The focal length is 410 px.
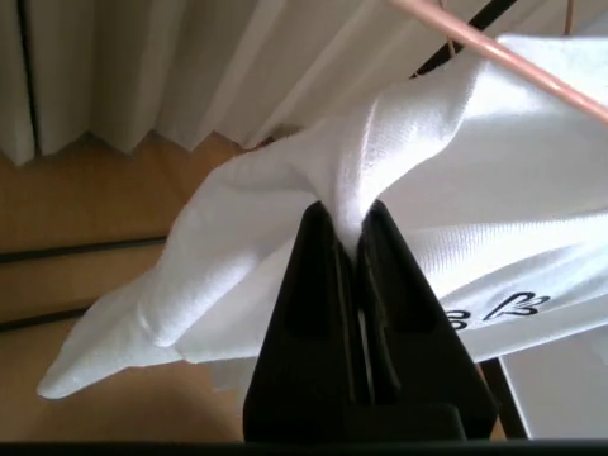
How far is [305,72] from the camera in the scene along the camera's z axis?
3.485ft

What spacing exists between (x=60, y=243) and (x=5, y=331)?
0.235m

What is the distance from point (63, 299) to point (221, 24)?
75.8 centimetres

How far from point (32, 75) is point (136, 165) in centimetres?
43.2

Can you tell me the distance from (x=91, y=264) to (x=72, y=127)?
0.362 m

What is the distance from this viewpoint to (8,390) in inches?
36.11

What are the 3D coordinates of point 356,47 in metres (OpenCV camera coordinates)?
(0.134, -0.461, 1.042)

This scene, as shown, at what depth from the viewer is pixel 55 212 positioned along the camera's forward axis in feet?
3.574

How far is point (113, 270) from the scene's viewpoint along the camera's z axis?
3.637 ft

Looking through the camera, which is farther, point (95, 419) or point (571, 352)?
point (571, 352)

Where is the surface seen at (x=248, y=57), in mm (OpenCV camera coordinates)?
(-137, -424, 1022)

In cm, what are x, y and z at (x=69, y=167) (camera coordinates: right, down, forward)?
(-65.5, -16.8, 115.1)

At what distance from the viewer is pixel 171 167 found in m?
1.300

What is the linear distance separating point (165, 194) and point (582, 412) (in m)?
1.502

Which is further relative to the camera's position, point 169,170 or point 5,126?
point 169,170

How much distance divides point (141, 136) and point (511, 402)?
1.575 meters

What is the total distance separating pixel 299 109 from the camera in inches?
50.07

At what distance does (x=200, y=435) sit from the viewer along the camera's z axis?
41.44 inches

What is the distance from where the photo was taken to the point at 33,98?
902mm

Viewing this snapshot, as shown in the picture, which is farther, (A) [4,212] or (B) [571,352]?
(B) [571,352]

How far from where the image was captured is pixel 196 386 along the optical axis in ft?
3.615
